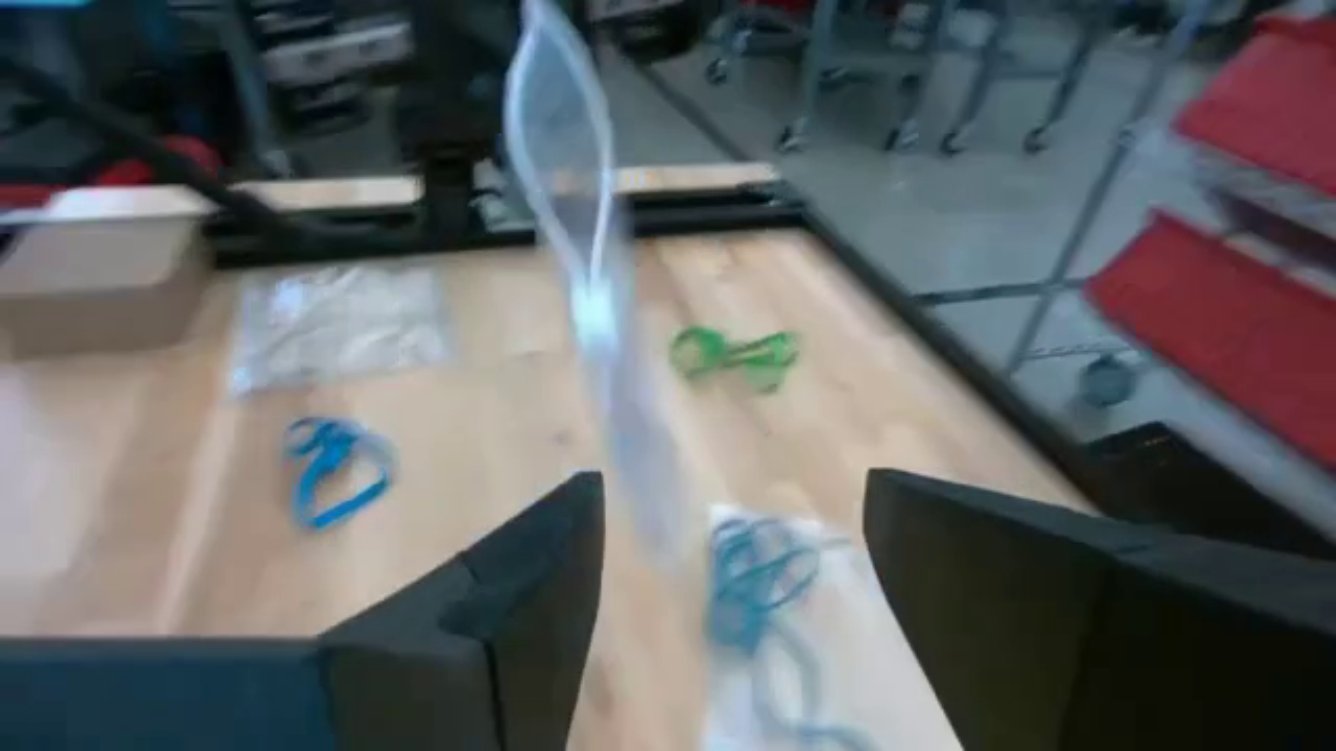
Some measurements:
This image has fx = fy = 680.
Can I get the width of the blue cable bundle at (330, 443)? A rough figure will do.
Somewhere near 0.05 m.
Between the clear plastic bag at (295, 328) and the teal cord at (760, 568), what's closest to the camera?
I'd say the teal cord.
